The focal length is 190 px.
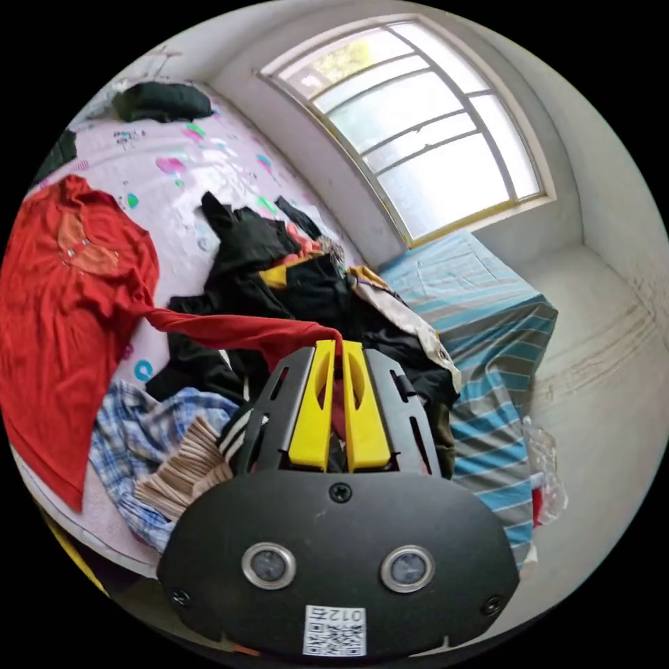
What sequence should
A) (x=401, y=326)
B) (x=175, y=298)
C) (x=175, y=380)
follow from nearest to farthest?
(x=175, y=380) → (x=175, y=298) → (x=401, y=326)

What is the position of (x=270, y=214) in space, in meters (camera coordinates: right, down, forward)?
(-0.363, -0.714, 0.942)

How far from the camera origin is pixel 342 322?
63.8 cm

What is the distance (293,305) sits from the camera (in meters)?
0.599

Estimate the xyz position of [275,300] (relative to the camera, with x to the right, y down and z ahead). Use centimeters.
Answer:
(-18.4, -12.8, 58.6)

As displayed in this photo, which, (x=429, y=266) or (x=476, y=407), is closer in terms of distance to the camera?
(x=476, y=407)

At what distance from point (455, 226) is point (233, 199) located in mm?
2249

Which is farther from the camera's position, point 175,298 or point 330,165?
point 330,165

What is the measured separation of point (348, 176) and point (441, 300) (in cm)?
152.2

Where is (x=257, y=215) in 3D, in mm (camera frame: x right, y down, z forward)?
(-377, -611, 798)

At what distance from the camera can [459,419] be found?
0.675m

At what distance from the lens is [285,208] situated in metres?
1.071

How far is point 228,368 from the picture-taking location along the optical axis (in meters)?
0.416

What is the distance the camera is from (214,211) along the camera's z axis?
0.588 meters

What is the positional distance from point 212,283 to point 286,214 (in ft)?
2.757

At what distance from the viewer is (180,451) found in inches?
9.48

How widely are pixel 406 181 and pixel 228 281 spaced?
84.71 inches

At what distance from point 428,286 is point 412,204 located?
4.235 ft

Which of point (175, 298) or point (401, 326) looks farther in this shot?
point (401, 326)

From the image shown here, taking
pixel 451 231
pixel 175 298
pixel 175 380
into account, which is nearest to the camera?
pixel 175 380

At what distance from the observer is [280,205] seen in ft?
3.439

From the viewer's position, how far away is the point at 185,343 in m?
0.402

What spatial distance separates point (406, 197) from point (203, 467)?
2557 millimetres
